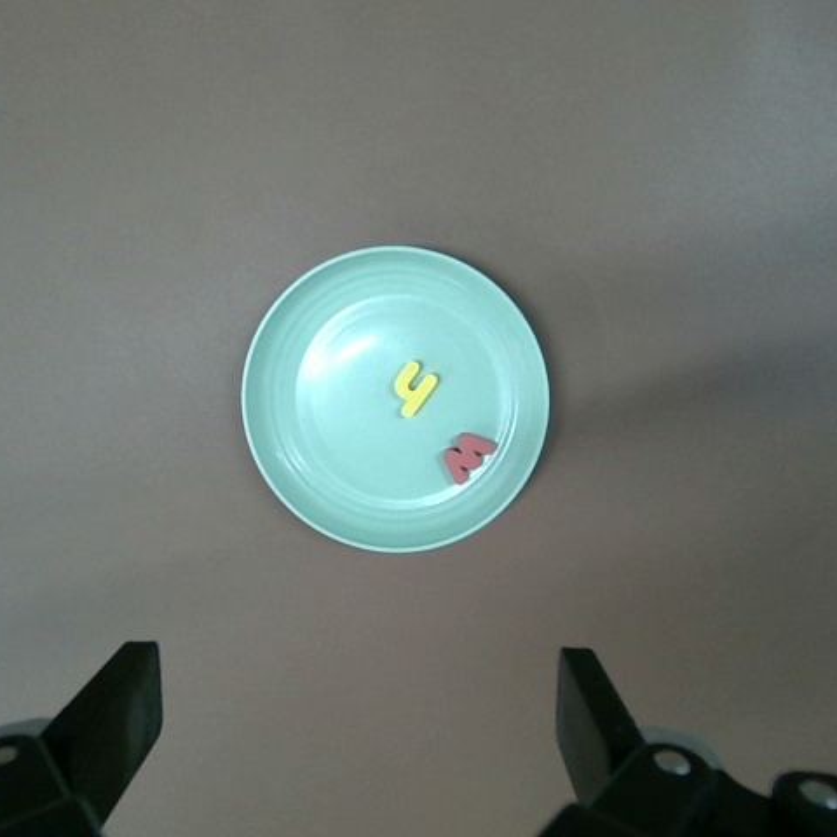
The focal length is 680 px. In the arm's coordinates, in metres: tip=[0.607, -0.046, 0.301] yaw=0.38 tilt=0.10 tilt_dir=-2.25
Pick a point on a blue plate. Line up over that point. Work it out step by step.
Blue plate: pixel (394, 379)
Spot straight below the gripper: (427, 457)
Error right in the picture ≈ -0.022 m
Error up in the picture ≈ 0.053 m
Picture right, in the arm's axes = (cos(yaw), sin(yaw)) = (cos(0.38), sin(0.38)) = (0.929, 0.371)
Picture up, in the arm's axes = (-sin(yaw), cos(yaw)) = (-0.371, 0.929)
Move = error right * picture right + error up * picture up = -0.022 * (0.929, 0.371) + 0.053 * (-0.371, 0.929) = (-0.040, 0.041) m
Goal = tip + move = (0.607, -0.046) + (-0.040, 0.041) = (0.567, -0.005) m
Length of the move = sqrt((-0.040)^2 + 0.041^2) = 0.057 m
Already lined up (within 0.02 m)? 0.057 >= 0.02, so no
